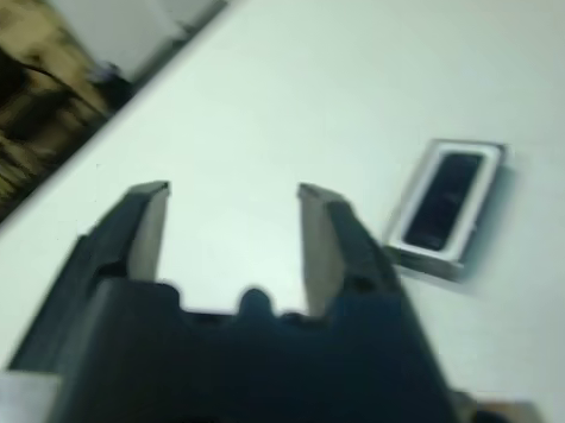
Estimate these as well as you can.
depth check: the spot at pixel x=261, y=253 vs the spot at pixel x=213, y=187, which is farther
The spot at pixel x=213, y=187

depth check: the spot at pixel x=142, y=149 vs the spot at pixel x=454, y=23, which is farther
The spot at pixel x=142, y=149

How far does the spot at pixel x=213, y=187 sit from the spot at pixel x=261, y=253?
Approx. 4.8 inches

